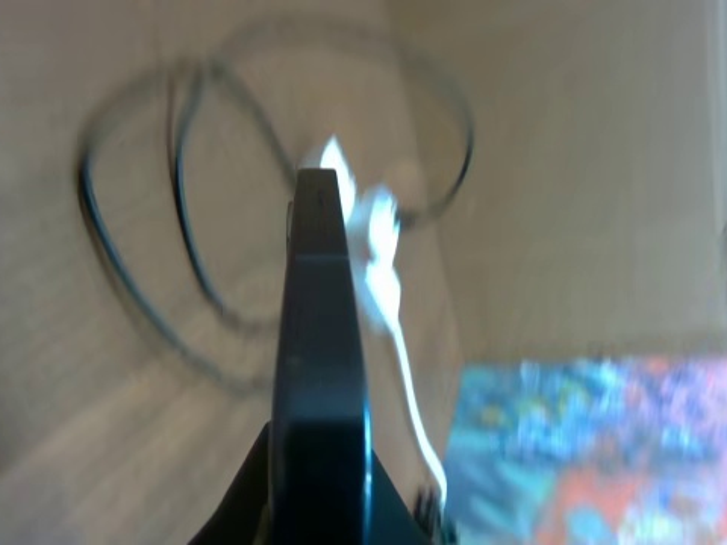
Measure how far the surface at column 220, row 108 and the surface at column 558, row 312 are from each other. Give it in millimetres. Roughly 732 millimetres.
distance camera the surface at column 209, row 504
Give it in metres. Roughly 0.263 metres.
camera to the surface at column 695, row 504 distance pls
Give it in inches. Roughly 38.0 inches.
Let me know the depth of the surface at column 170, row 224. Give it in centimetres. Roughly 26.4 centimetres.
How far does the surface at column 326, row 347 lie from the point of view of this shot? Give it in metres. Roughly 0.074 metres.
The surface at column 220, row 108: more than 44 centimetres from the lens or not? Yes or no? No.
